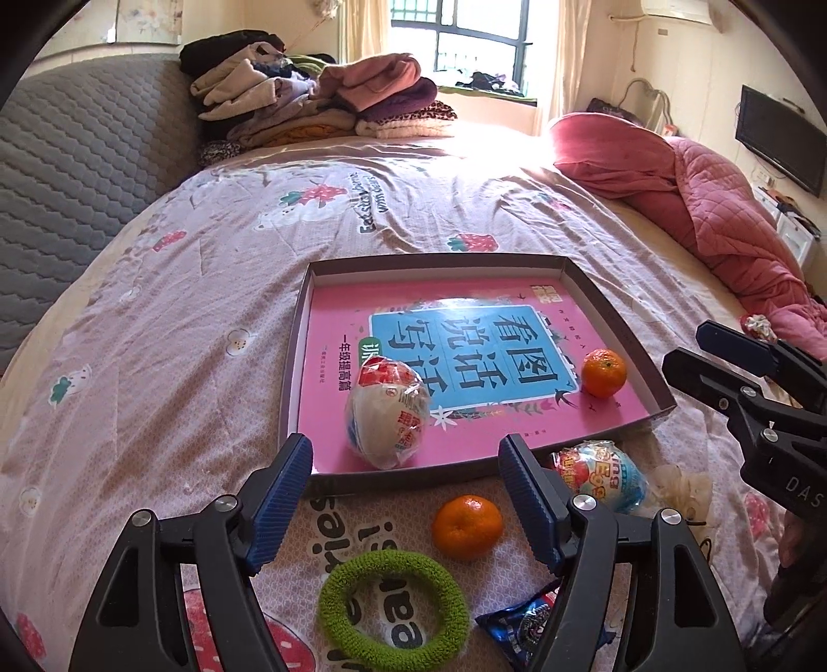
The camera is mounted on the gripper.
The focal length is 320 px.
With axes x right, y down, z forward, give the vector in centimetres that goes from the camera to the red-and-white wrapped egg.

-1.1, 3.5, 17.2

